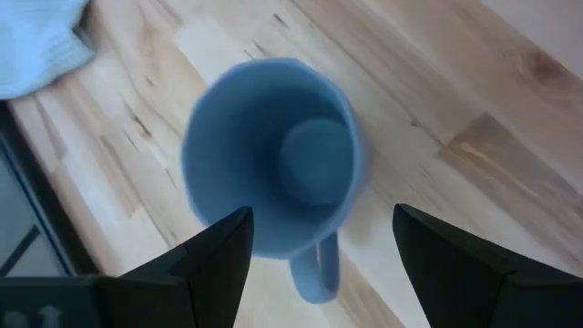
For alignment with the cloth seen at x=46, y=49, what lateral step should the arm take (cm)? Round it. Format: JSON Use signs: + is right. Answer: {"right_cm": -27}
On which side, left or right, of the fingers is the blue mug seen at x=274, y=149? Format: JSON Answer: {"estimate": "left"}
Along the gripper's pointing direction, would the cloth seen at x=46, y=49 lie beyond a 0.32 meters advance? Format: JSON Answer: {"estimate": false}
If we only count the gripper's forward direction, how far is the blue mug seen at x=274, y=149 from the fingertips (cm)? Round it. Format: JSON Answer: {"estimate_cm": 11}
